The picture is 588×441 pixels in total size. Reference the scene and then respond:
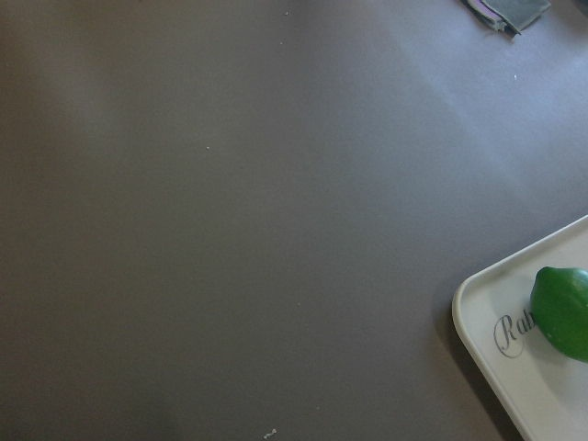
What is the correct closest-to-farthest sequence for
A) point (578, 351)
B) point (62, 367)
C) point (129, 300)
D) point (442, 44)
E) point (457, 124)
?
point (62, 367)
point (129, 300)
point (578, 351)
point (457, 124)
point (442, 44)

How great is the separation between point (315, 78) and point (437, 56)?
0.160 meters

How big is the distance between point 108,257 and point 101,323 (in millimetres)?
40

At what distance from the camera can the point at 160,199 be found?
283 millimetres

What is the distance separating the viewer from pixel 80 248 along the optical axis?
0.829ft

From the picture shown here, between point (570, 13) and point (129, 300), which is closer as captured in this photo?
point (129, 300)

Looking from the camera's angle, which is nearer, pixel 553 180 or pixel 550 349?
pixel 550 349

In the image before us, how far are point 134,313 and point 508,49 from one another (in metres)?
0.503

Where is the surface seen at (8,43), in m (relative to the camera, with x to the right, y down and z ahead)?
(-0.207, -0.130, 0.307)

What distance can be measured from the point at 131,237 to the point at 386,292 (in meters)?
0.173

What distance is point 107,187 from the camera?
0.276 metres

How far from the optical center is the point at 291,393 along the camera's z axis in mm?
248

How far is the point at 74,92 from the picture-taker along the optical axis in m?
0.303

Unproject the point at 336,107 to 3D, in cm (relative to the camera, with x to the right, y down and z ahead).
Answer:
(3.7, -10.0, 37.3)

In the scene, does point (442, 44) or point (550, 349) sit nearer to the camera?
point (550, 349)

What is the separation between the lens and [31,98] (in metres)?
0.291

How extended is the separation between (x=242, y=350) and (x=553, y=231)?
0.296 m

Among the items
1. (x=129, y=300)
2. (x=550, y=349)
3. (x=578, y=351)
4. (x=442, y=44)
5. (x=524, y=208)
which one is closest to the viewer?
(x=129, y=300)

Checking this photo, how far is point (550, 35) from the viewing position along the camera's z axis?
554 millimetres

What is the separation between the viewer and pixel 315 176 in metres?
0.329

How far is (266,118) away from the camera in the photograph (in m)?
0.344

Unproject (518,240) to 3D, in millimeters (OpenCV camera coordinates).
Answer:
(188, 14, 359)

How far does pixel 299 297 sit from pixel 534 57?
44.5 centimetres
